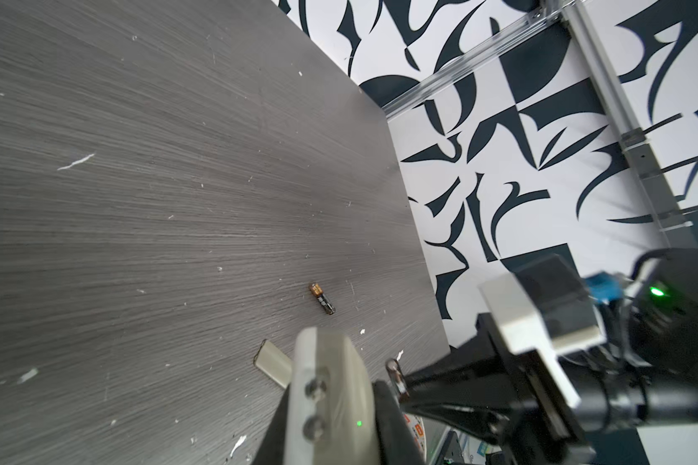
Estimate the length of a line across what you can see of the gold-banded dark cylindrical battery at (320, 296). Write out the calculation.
Actual size ≈ 4.4 cm
Opposite edges: (311, 283), (333, 313)
Size in pixels = √((333 - 311)² + (313 - 283)²) = 37 px
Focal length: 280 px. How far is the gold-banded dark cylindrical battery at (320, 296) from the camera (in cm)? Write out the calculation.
Depth = focal length · actual size / size in pixels = 280 · 4.4 / 37 = 33.3 cm
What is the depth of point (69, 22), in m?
0.196
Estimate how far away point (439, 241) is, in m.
0.757
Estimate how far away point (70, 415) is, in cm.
14.5
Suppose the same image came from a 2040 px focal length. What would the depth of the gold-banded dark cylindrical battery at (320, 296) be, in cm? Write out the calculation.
Depth = focal length · actual size / size in pixels = 2040 · 4.4 / 37 = 242.6 cm
